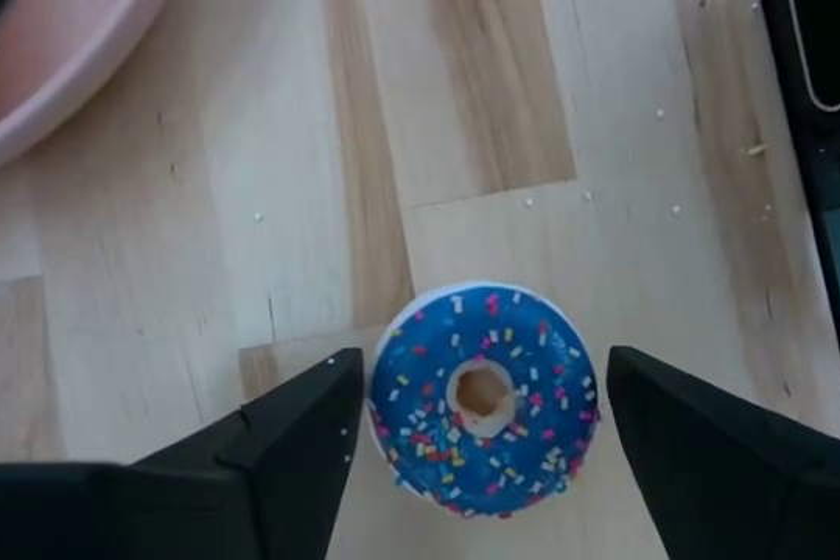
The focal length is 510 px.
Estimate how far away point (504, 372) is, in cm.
9.9
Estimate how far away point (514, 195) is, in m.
0.112
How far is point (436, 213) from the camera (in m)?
0.112
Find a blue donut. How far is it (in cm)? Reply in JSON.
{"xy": [487, 324], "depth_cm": 9.9}
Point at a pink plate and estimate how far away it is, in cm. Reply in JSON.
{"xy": [69, 39], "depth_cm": 10.7}
